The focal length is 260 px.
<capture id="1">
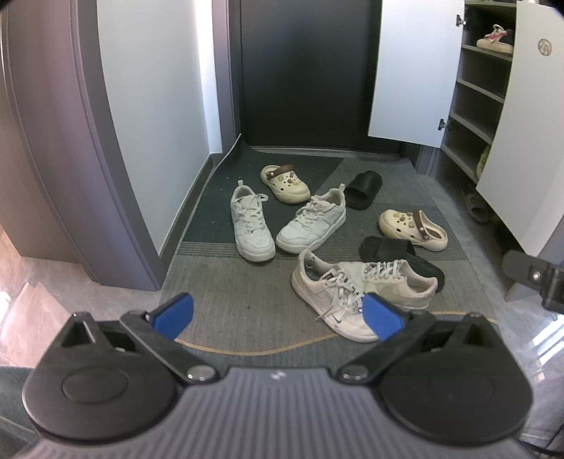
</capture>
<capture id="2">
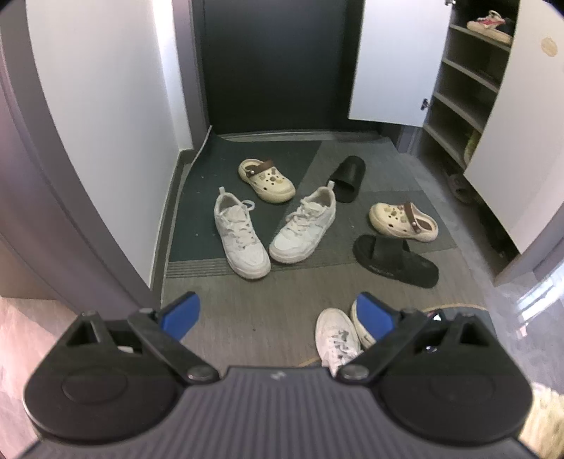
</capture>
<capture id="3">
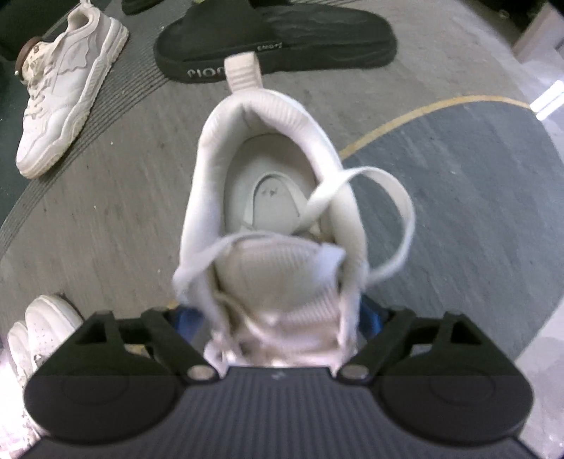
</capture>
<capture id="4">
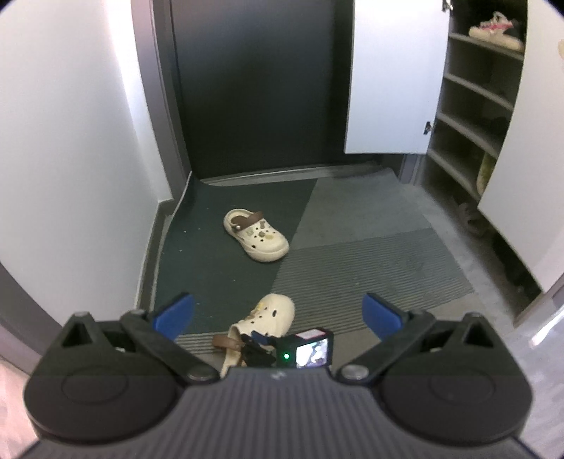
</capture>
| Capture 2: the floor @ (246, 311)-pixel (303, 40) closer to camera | floor @ (246, 311) |
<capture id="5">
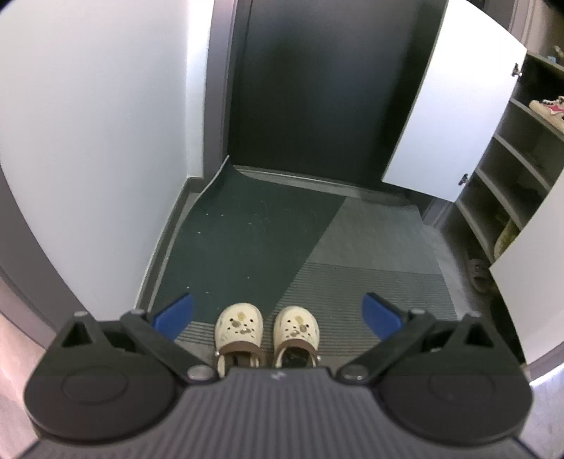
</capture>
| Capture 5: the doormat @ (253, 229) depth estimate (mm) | 853 |
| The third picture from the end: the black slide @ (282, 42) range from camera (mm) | 205 |
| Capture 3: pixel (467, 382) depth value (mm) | 47 |
